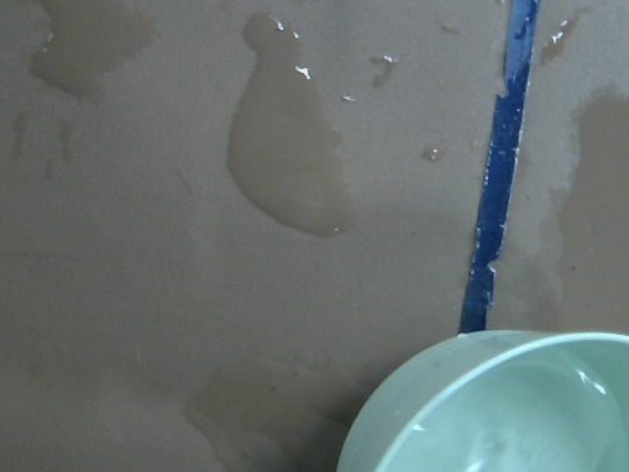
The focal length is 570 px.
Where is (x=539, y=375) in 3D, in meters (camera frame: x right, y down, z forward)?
(0.074, 0.046, 0.190)

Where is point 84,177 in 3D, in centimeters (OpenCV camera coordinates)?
(-6.6, -1.7, 16.5)

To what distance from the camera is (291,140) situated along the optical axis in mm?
176

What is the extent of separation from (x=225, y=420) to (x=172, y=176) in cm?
7.9

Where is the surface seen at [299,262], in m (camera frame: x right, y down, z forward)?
(-0.005, 0.008, 0.181)

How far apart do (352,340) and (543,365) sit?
63 millimetres

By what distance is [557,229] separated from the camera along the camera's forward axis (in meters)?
0.20

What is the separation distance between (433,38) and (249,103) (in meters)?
0.06

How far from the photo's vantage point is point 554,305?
20.0cm

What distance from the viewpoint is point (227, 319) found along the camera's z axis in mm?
178

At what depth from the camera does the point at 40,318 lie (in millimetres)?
167

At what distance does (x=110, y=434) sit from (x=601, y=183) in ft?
0.59

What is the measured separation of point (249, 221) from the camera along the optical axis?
176 mm

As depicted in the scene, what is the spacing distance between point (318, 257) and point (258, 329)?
0.03 metres

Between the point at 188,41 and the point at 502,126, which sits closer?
the point at 188,41

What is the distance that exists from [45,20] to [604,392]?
205 mm

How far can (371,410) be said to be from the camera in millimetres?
169

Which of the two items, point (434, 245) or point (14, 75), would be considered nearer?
point (14, 75)

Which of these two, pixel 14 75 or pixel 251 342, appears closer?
pixel 14 75

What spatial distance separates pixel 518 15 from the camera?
186mm

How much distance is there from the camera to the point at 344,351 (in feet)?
0.61
